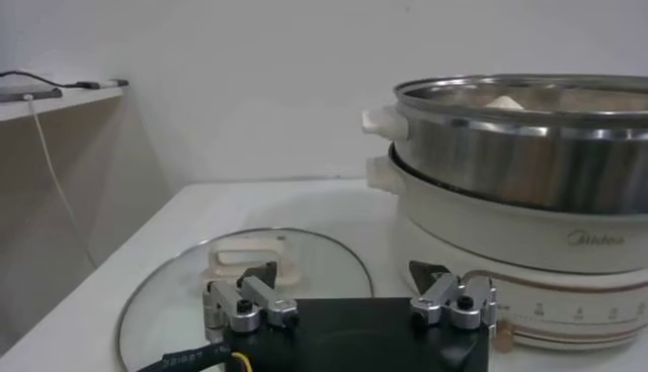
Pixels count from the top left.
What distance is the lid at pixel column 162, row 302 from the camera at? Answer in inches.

14.9

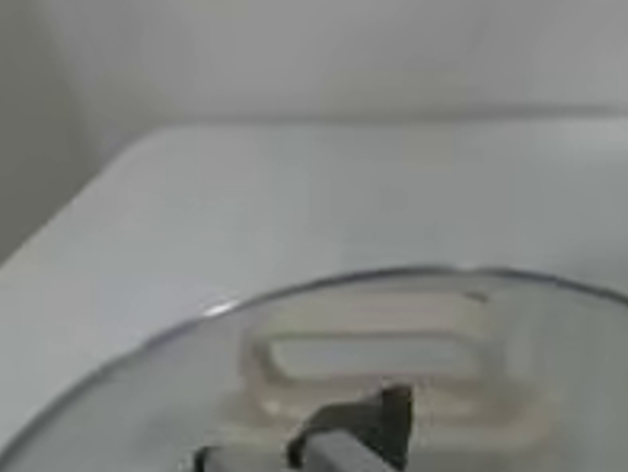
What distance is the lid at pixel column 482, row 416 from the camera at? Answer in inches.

13.7

